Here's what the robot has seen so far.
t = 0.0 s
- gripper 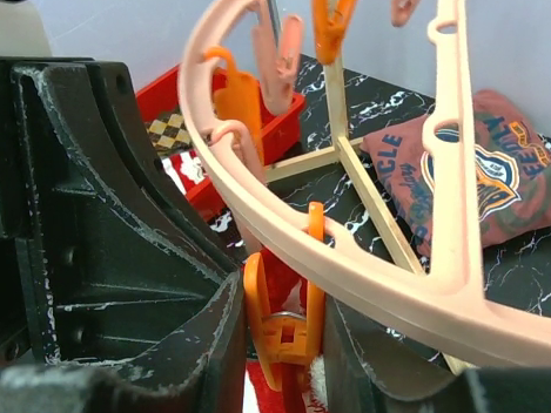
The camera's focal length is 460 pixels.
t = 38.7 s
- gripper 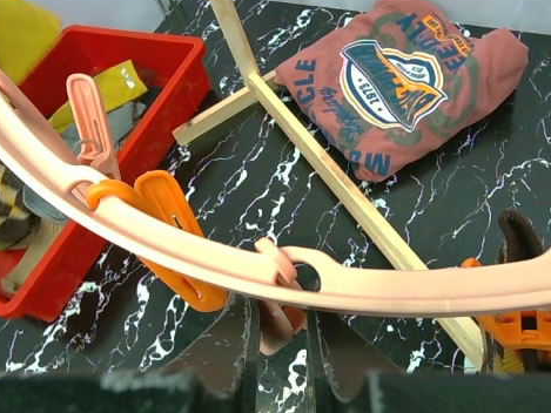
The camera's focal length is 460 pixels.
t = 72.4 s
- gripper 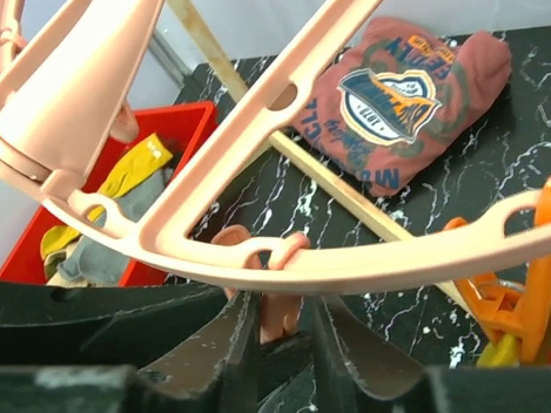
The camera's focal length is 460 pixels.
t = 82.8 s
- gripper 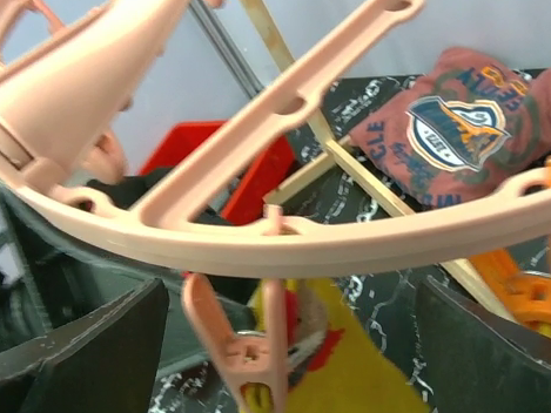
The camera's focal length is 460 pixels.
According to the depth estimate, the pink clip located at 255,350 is 0.158m from the camera.
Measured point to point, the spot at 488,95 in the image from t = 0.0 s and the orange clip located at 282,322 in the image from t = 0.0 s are 0.662m apart.
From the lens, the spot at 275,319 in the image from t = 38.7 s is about 0.123m away.
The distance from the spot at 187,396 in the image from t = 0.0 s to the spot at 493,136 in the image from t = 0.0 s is 0.685m.
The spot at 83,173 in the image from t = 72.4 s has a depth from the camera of 0.159m.
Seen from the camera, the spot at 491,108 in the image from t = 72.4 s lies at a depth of 0.567m.
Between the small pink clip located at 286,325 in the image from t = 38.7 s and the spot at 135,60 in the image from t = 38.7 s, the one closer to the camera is the small pink clip located at 286,325 in the image from t = 38.7 s.
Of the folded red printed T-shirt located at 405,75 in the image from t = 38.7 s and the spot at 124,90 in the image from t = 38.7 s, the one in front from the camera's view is the folded red printed T-shirt located at 405,75 in the image from t = 38.7 s.
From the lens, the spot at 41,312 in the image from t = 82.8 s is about 0.186m away.
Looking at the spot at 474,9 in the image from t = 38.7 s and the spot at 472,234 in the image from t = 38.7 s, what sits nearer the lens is the spot at 472,234 in the image from t = 38.7 s.
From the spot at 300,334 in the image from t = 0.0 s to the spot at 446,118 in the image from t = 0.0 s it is 0.077m.
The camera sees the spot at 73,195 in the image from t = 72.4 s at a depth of 0.156m.
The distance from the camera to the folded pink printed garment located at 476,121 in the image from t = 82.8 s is 0.603m.
